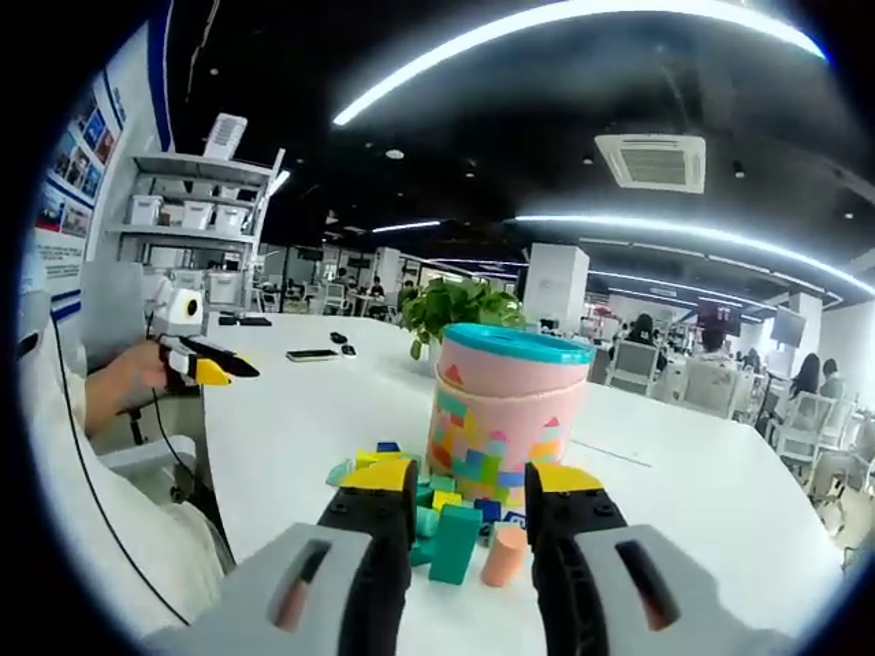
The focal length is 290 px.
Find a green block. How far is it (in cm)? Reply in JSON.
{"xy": [460, 522], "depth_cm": 17.1}
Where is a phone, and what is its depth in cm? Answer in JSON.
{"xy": [298, 356], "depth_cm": 75.0}
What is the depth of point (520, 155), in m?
2.653
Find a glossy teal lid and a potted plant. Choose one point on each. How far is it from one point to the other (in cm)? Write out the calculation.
Glossy teal lid: pixel (563, 354), depth ~ 28.8 cm
Potted plant: pixel (447, 301), depth ~ 73.2 cm
Gap across the image ~ 17.5 cm
Depth gap = 73.2 - 28.8 = 44.4 cm
Total distance = sqrt(gap across the image**2 + depth gap**2) = sqrt(17.5**2 + 44.4**2) = 47.7 cm
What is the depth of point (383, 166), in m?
3.358
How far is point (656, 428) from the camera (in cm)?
61.1
